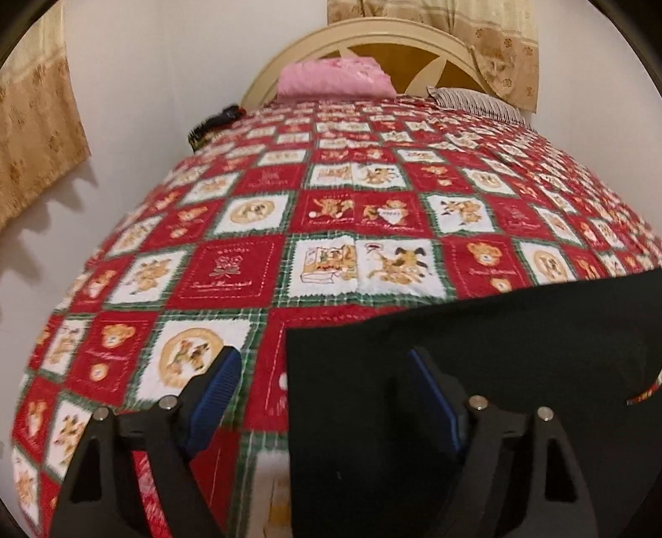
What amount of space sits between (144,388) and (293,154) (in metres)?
0.438

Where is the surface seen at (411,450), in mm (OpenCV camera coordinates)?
(42, 92, 104)

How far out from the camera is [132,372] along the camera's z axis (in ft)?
0.476

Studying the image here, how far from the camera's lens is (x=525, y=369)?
4.93 inches

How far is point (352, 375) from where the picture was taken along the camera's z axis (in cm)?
14.0

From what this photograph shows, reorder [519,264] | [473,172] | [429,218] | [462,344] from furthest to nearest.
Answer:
[473,172], [429,218], [519,264], [462,344]

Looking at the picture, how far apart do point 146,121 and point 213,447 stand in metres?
1.720

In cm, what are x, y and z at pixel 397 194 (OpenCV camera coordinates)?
(8.5, -9.5, 31.4)

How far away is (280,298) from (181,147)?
1.883 meters

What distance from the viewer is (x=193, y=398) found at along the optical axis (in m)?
0.072

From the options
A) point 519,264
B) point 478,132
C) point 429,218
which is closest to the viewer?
point 519,264

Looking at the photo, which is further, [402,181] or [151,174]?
[151,174]

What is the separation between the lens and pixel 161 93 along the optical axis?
1133 millimetres

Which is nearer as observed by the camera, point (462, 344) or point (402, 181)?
point (462, 344)

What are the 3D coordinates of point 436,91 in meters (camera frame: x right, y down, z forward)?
(0.623, -1.040, 1.160)

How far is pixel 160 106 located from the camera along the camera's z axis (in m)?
1.155

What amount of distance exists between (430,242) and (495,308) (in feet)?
0.321

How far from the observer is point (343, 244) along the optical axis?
0.246 metres

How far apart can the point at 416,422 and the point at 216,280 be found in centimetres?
19.5

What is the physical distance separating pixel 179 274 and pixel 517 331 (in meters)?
0.300

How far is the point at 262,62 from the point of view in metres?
1.207

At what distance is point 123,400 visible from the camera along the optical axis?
5.00 inches

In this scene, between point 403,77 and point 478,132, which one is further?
point 403,77
